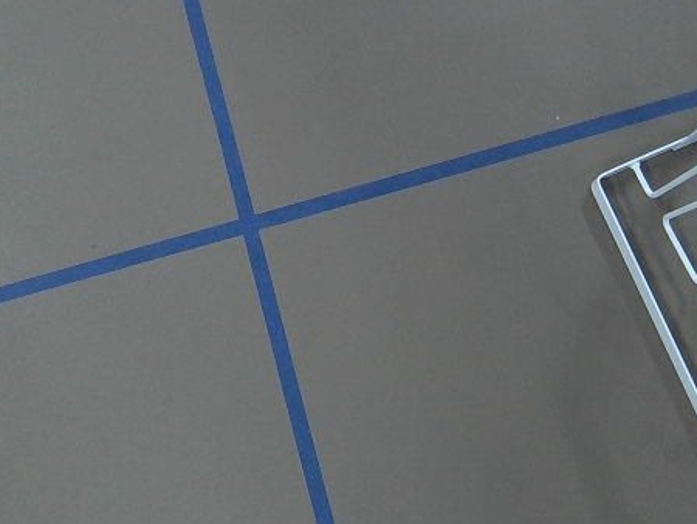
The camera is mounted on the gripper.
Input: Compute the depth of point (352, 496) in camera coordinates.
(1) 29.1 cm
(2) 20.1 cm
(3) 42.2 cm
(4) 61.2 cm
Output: 3
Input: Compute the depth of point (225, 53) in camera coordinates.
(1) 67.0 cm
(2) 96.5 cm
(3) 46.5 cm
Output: 3
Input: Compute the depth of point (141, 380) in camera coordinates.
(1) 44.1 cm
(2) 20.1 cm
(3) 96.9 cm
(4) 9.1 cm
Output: 1
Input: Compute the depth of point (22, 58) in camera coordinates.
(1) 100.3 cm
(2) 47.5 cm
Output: 2
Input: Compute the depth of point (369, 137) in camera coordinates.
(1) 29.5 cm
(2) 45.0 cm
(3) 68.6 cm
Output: 2
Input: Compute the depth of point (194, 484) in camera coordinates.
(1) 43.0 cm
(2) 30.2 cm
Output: 1
